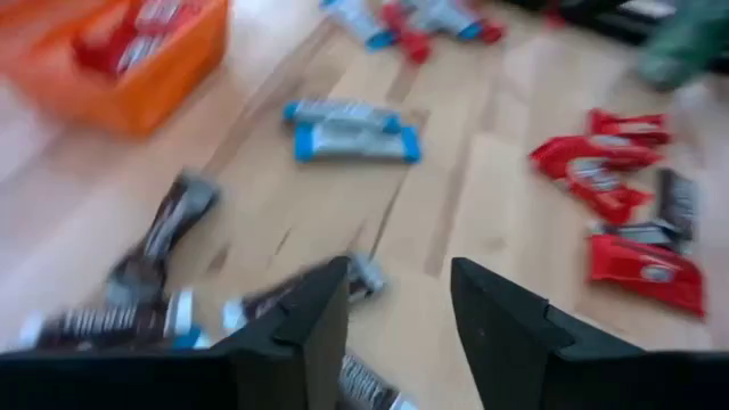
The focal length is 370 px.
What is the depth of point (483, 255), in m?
0.250
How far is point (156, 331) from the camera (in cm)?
17.5
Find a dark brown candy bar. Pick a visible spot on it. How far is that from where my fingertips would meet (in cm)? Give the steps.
Where the fingertips would meet: pixel (401, 273), depth ≈ 11.0 cm
Dark brown candy bar: pixel (138, 277), depth ≈ 19.1 cm
Ahead = object depth - fingertip depth = 19.1 - 11.0 = 8.1 cm
Right of the fingertips ≈ -13.0 cm
Down from the fingertips ≈ 1.7 cm
Total distance = √(ahead² + right² + down²) = √(8.1² + (-13.0)² + 1.7²) = 15.4 cm
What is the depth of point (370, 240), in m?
0.243
